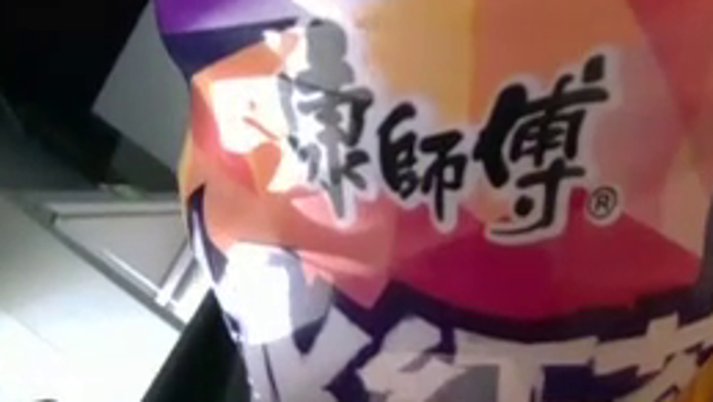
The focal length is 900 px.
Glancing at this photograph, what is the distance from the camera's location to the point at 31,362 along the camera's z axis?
118.00 inches

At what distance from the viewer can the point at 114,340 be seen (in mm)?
2907

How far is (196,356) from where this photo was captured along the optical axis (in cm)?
9.9

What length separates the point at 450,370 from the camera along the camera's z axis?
0.077 metres
